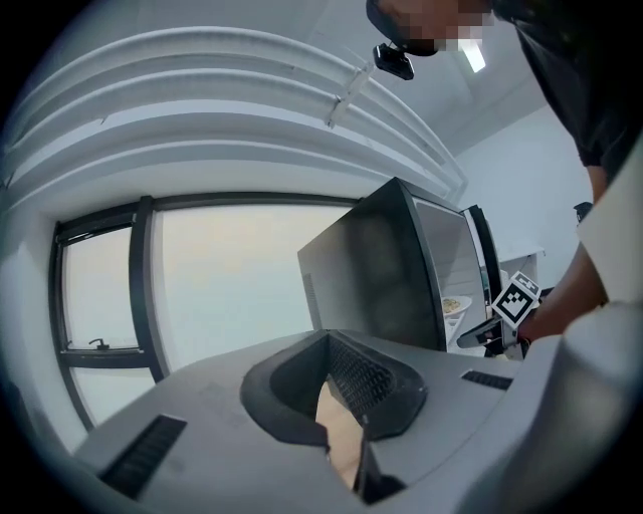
Q: Does the camera see the spot at pixel (435, 206) at a greater distance than the spot at pixel (384, 154)? (Y/N)
A: N
Q: What's the camera's distance to the spot at pixel (246, 238) (centimetres)?
A: 87.4cm
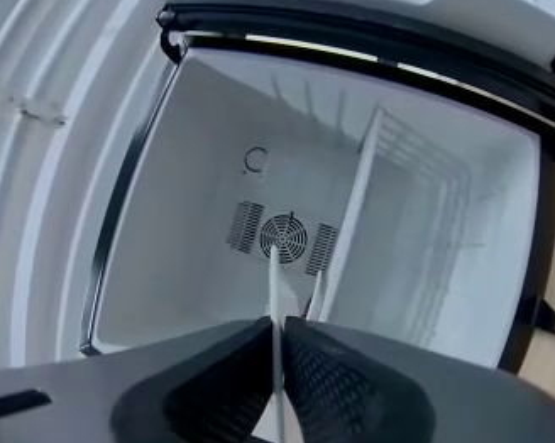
Q: Does the camera see the spot at pixel (489, 279) at a greater distance than the spot at pixel (144, 315)? (Y/N)
A: N
Q: What's the camera's distance to the spot at pixel (175, 70) (centimetres)?
A: 26.5cm
